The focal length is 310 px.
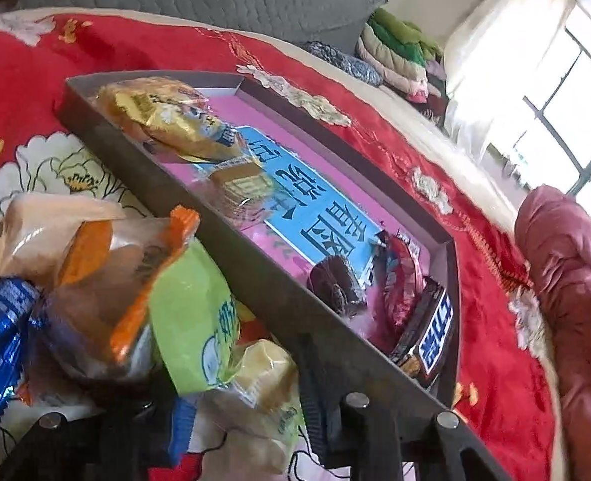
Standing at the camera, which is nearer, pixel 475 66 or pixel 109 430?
pixel 109 430

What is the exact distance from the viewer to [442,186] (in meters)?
0.522

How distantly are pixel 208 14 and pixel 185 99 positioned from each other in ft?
2.478

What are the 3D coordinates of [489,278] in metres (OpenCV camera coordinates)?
(0.273, 0.047, 0.365)

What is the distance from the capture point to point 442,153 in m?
0.921

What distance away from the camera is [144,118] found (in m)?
0.137

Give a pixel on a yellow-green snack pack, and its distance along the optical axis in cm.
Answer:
[199, 313], 7.8 cm

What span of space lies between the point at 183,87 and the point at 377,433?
0.248 metres

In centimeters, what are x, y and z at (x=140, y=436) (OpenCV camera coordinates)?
(-3.7, 4.8, 5.7)

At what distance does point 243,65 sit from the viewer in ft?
1.489

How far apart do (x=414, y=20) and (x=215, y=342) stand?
2708 mm

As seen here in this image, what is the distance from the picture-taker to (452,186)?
571 millimetres

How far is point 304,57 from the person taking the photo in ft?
2.812

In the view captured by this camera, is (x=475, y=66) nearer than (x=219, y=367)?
No

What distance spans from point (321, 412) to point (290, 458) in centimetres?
4.9

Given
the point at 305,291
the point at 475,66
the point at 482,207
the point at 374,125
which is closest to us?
the point at 305,291

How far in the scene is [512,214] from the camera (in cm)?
115.1

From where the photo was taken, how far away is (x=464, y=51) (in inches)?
74.93
